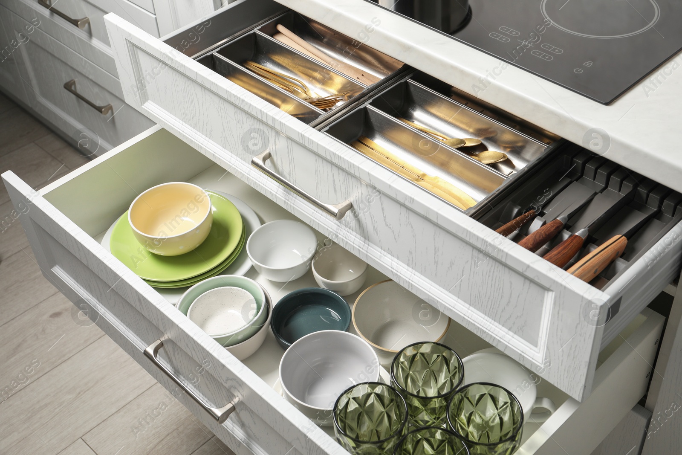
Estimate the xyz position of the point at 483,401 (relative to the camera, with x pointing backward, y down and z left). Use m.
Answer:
(-0.80, 0.23, -0.18)

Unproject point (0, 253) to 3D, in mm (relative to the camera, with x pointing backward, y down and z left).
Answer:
(-1845, 79, 1020)

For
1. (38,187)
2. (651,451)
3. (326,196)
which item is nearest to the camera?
(326,196)

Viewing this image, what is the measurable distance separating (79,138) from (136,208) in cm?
105

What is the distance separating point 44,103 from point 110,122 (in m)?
0.45

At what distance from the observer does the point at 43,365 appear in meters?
1.57

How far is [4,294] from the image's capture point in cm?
173

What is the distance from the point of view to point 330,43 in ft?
3.81

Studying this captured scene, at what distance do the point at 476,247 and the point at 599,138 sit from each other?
7.5 inches

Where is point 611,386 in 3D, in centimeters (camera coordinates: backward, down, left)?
(-81, 21, -36)

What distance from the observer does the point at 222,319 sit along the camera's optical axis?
41.7 inches

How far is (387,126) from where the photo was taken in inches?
37.1

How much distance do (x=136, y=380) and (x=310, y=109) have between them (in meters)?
0.94

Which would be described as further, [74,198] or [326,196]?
[74,198]

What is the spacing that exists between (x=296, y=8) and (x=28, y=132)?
1.65 metres

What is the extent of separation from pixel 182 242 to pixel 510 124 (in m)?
0.59

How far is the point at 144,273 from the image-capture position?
1.09 meters

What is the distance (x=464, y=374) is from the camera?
830 millimetres

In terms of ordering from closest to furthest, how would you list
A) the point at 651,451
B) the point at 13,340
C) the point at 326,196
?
the point at 326,196 < the point at 651,451 < the point at 13,340

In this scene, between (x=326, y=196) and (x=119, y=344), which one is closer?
(x=326, y=196)

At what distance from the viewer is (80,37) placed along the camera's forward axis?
1.67 meters

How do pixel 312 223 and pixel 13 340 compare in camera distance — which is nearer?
pixel 312 223

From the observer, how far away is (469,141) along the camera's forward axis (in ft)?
3.16
